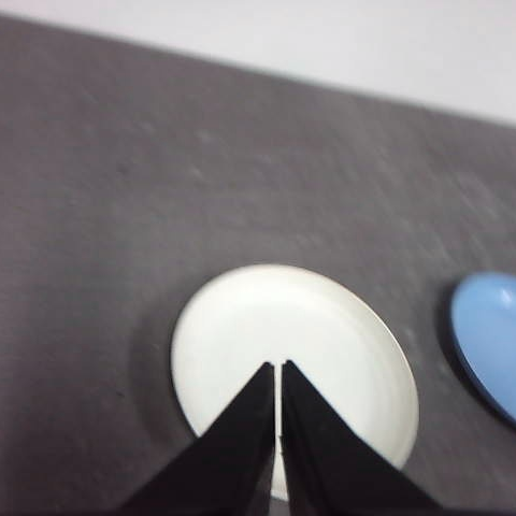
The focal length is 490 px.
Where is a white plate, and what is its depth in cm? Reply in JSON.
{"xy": [257, 314], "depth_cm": 42.9}
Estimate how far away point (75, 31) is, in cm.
63.1
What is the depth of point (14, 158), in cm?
45.5
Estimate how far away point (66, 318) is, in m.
0.370
